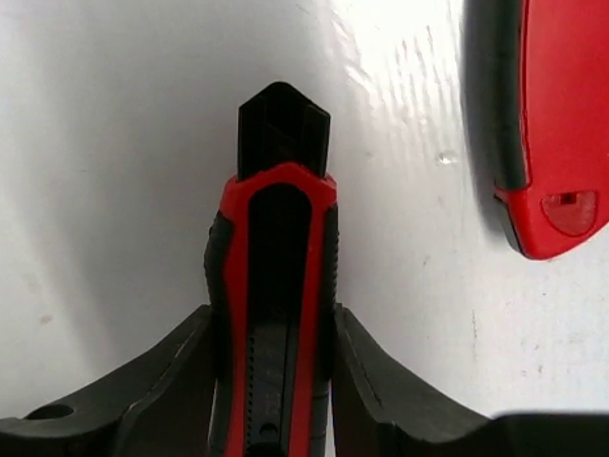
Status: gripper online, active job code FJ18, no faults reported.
what is distance of the point at 466,335 to the camera
A rough figure will do.
Depth: 17cm.
Hey, which is nearer the camera, the point at 553,260 or the red-and-black knife @ 268,219?
The red-and-black knife @ 268,219, it seems.
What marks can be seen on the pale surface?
It has small dark specks, faint smudges and shiny streaks of reflected light.
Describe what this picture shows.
A black gripper is closed around a red and black utility knife above a pale, shiny surface, with part of another red and black object at the upper right.
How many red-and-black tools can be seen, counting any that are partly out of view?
Two
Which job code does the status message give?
The active job code is FJ18.
Which would the camera see as farther away: the point at 345,440 or the point at 334,323?
That would be the point at 334,323.
